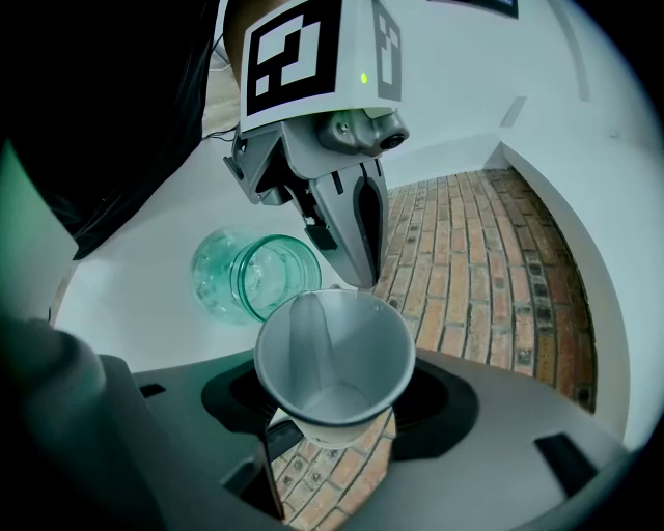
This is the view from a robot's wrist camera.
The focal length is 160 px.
The z-distance from the camera to pixel column 372, row 178 is 11.9cm.
The Euclidean distance from pixel column 191, row 272 to pixel column 248, row 206 measures 17.2cm.
Given pixel column 392, row 284 and pixel column 412, row 179, the farther one from the lens is pixel column 412, row 179.
Pixel column 229, row 358 has a depth from the camera of 7.4cm.
